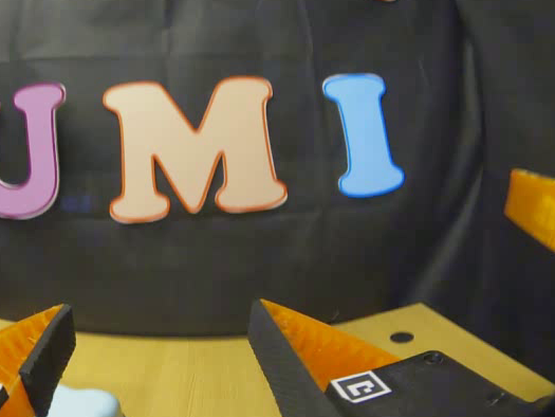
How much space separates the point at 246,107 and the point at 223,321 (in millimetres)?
520

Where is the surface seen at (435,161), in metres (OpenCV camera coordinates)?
(0.383, -0.105, 0.738)

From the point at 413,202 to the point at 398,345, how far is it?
350 millimetres

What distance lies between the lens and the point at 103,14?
1.836 feet

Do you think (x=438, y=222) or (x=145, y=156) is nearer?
(x=145, y=156)

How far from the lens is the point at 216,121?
24.77 inches

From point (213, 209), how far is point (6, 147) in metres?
0.466

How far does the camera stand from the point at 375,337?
0.701 metres

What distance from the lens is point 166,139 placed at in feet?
1.986

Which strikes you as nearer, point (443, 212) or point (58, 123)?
point (58, 123)

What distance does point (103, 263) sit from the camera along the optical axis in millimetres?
619

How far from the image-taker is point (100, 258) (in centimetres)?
61.6

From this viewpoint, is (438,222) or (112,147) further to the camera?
(438,222)

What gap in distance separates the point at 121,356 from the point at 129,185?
16.49 inches

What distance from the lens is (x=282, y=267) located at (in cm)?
71.1

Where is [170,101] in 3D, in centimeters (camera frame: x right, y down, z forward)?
(-20.3, -24.0, 60.7)

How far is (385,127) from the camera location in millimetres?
715

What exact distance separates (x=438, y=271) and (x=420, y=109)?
1.425 ft

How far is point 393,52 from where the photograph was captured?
72.8 centimetres

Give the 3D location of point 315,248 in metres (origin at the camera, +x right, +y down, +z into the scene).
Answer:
(0.084, 0.095, 0.719)

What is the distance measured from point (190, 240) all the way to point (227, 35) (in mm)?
499
